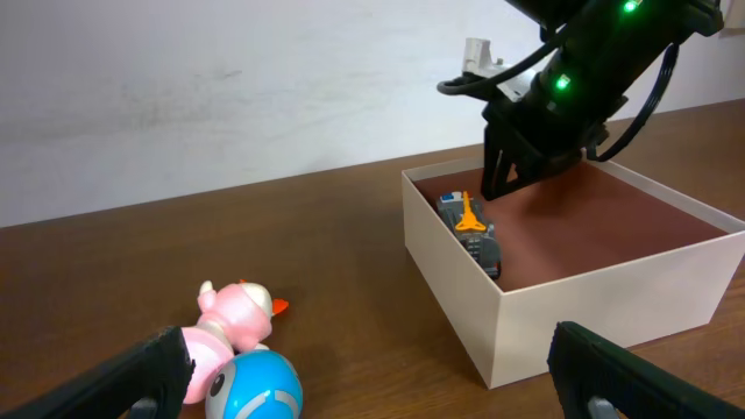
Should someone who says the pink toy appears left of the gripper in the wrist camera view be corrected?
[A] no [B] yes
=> A
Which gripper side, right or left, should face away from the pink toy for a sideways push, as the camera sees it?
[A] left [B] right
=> B
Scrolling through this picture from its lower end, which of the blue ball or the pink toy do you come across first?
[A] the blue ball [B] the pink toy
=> A
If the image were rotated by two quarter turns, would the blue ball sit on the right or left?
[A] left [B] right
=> B
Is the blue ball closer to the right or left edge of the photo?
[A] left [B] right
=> A
